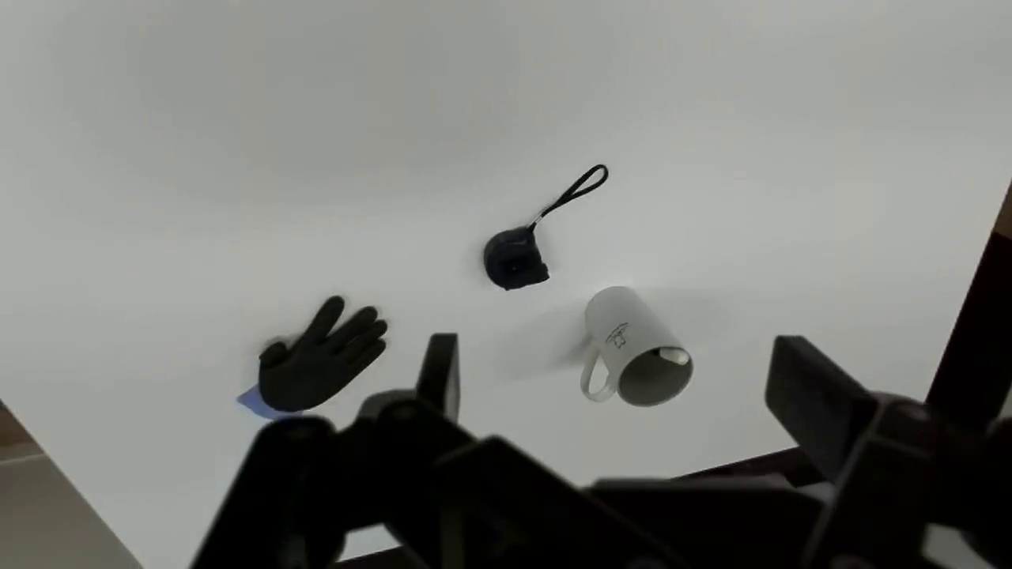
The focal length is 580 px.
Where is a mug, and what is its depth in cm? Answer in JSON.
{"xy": [648, 368], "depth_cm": 64.3}
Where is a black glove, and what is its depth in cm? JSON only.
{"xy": [307, 372], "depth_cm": 63.8}
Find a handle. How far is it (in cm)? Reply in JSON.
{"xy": [606, 392], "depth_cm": 63.7}
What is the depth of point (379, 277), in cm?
61.6
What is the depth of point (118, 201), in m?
0.516
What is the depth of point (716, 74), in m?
0.574
